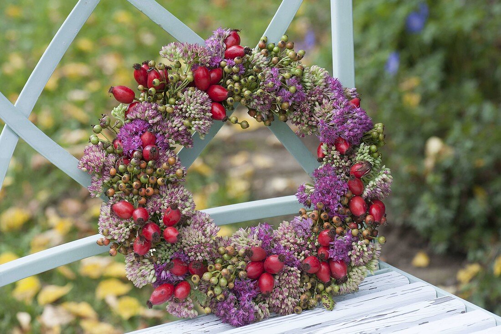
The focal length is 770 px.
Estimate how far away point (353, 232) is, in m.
0.69
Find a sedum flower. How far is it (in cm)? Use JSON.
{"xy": [285, 291], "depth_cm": 67.3}
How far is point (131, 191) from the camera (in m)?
0.66
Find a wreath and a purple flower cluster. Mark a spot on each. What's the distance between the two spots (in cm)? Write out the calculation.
Wreath: pixel (189, 231), depth ≈ 66.4 cm
Purple flower cluster: pixel (342, 247), depth ≈ 68.5 cm
Difference in the image plane ≈ 13.5 cm
Depth difference = 68.5 - 66.4 = 2.1 cm
Distance = √(difference in the image plane² + depth difference²) = √(13.5² + 2.1²) = 13.7 cm
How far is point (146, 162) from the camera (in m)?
0.66
